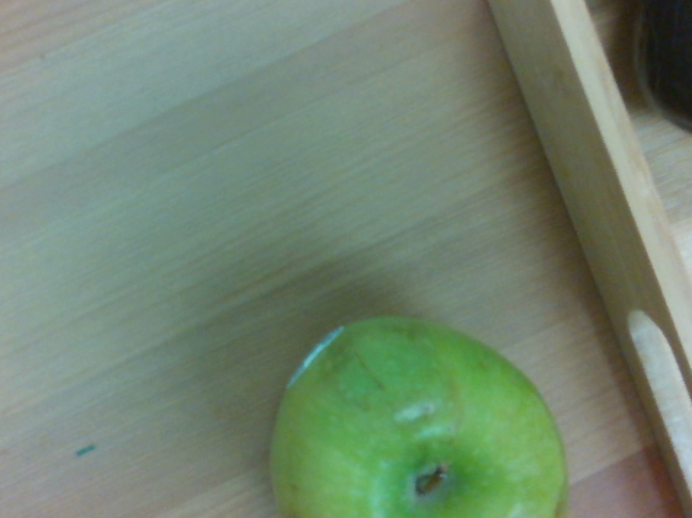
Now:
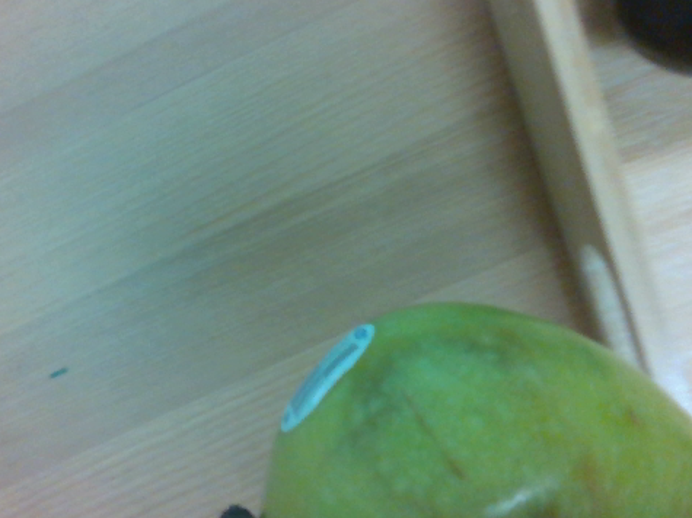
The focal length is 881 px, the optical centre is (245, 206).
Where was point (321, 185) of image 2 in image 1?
[354, 248]
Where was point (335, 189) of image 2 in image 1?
[369, 253]
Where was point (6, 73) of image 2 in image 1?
[39, 134]
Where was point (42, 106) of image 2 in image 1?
[75, 168]
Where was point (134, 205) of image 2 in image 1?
[166, 269]
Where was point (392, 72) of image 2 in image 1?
[423, 137]
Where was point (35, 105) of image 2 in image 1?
[68, 167]
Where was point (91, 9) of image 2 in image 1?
[128, 72]
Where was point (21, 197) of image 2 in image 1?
[49, 260]
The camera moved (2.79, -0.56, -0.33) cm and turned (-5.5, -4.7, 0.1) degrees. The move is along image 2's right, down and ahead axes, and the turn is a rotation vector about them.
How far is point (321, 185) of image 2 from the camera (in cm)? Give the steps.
In image 1: (354, 248)
Lens distortion: small
Corrected for the turn = (354, 248) rotated by (5.5, 4.7, -0.1) degrees = (428, 163)
Shift in x = 428 - 321 = 107 px
Pixels from centre = 428 - 245 = 183 px
Depth = (focal length * move right - pixels from centre * move ahead) / shift = (881 * 2.79 - 183 * (-0.33)) / 107 = (2457.99 - (-60.39)) / 107 = 2518.38 / 107 = 23.5 cm
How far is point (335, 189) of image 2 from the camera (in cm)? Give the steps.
In image 1: (369, 253)
Lens distortion: small
Corrected for the turn = (369, 253) rotated by (5.5, 4.7, -0.1) degrees = (444, 168)
Shift in x = 444 - 335 = 109 px
Pixels from centre = 444 - 245 = 199 px
Depth = (focal length * move right - pixels from centre * move ahead) / shift = (881 * 2.79 - 199 * (-0.33)) / 109 = (2457.99 - (-65.67)) / 109 = 2523.66 / 109 = 23.2 cm
